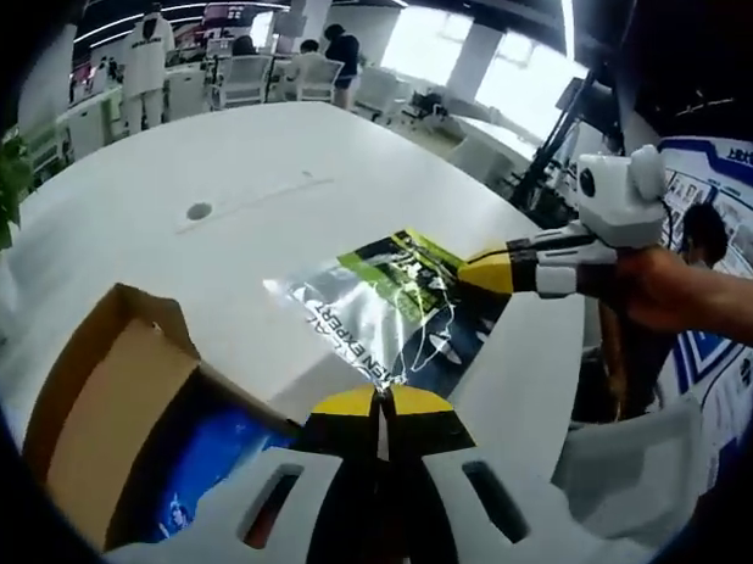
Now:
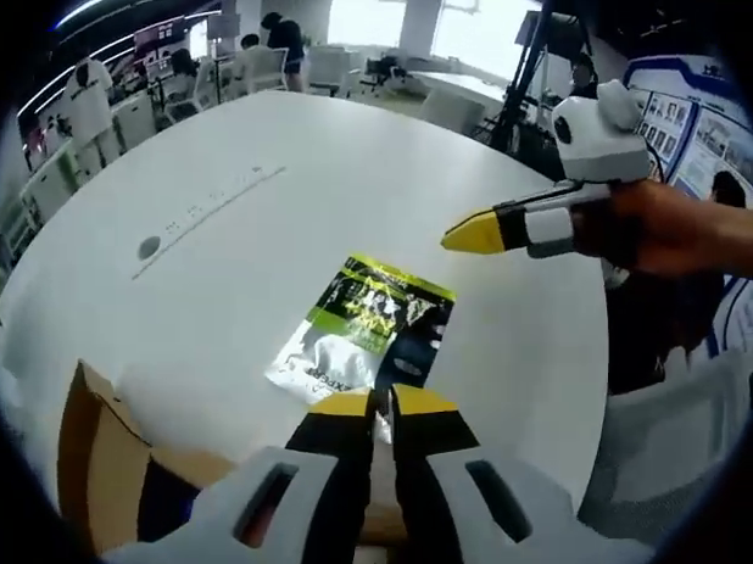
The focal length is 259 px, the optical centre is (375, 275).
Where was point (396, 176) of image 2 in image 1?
[423, 210]
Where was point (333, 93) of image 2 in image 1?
[375, 116]
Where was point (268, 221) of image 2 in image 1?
[312, 219]
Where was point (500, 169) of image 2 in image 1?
[513, 223]
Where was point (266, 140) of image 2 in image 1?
[316, 149]
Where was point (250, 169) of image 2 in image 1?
[300, 172]
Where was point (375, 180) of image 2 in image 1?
[405, 210]
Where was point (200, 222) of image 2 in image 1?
[250, 203]
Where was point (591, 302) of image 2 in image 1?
[568, 349]
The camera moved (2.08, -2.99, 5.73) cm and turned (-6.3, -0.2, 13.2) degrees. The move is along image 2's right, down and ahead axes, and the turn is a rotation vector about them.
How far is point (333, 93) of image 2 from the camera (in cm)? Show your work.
Same point in image 1: (375, 116)
Lens distortion: too large to triangulate
Depth by eye ≈ 270.5 cm
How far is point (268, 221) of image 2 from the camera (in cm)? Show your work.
Same point in image 1: (312, 219)
Lens distortion: too large to triangulate
Depth by eye ≈ 29.7 cm
